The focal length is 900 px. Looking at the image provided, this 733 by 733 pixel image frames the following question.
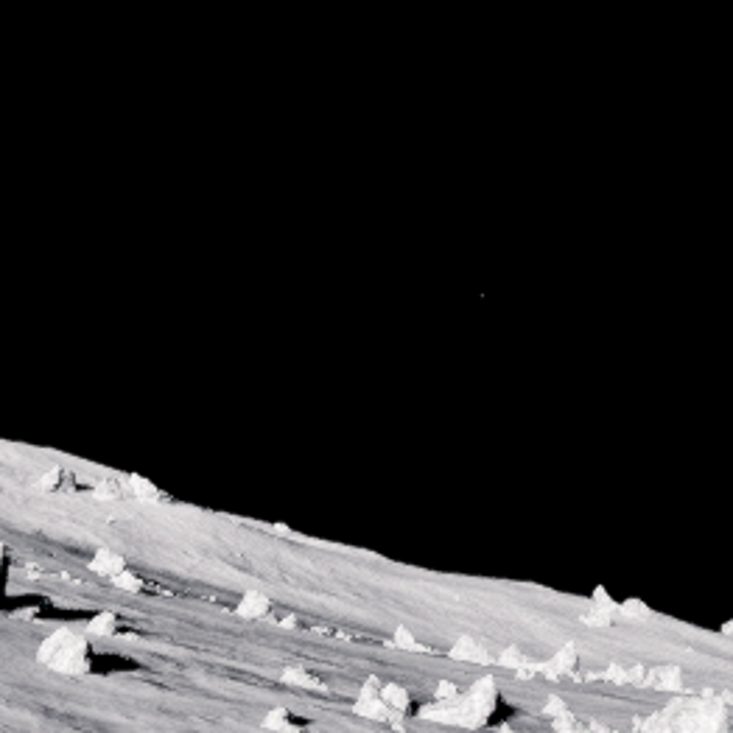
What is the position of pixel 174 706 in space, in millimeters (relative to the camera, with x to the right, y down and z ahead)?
(-2577, 4845, 12688)

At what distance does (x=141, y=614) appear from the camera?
2496cm

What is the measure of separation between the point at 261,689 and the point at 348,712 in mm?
1682

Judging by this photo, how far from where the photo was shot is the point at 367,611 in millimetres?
70619

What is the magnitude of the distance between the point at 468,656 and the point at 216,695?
83.7ft

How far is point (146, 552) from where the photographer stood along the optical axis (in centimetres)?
7014

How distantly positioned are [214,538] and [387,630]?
2345 cm

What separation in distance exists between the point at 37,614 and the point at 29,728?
10.1 metres

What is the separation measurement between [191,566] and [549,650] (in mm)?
30468

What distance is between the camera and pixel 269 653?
20.9 meters

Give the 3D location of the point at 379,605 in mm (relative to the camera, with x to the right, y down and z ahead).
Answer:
(1416, 20702, 74642)

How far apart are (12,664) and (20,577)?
50.0ft

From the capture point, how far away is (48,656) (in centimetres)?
1429

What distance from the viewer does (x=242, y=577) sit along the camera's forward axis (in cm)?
7077

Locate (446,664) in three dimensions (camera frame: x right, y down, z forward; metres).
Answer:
(2.53, 9.36, 26.72)

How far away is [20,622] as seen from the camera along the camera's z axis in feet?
61.1

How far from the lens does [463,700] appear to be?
14.9 metres

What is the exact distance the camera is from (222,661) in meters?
18.0
